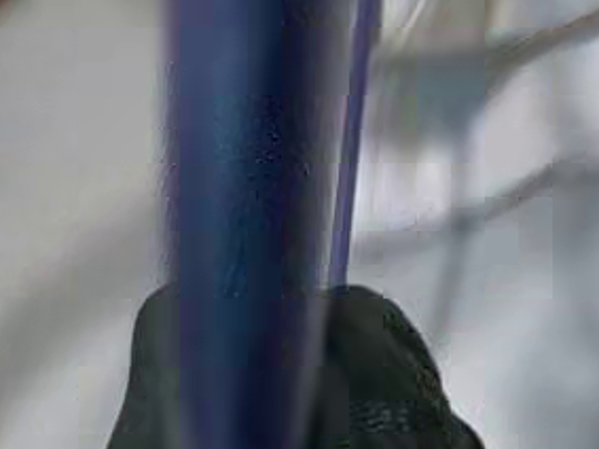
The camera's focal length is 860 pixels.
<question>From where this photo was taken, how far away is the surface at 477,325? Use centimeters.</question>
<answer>25.1</answer>
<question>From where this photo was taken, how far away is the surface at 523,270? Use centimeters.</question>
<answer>25.1</answer>
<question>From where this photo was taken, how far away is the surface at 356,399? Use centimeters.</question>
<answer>6.9</answer>
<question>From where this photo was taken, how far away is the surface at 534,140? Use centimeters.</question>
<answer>26.6</answer>
